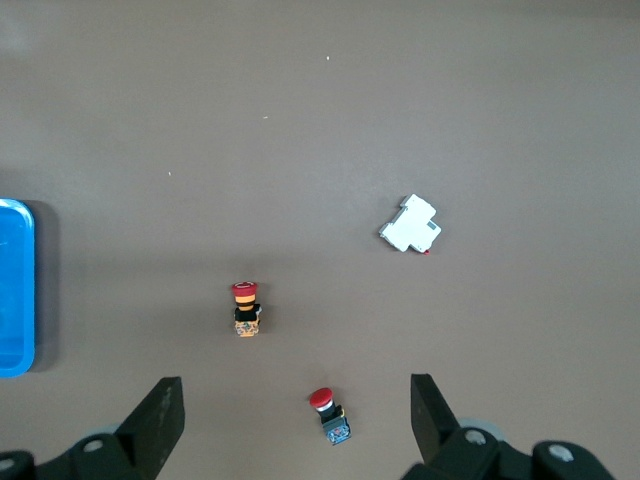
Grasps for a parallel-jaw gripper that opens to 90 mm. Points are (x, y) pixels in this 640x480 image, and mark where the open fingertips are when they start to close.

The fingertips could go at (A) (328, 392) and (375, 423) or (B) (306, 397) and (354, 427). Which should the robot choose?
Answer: B

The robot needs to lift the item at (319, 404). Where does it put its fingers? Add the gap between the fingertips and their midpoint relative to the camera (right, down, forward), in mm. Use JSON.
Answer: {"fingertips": [[315, 420], [348, 404]], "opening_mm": 57, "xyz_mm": [15, 268, 605]}

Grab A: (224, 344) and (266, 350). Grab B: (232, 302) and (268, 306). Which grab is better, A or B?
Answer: B

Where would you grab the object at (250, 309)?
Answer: [[231, 308], [268, 306]]

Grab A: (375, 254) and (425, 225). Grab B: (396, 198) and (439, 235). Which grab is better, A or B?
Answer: B

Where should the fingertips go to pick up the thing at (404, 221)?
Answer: [[406, 252], [416, 193]]

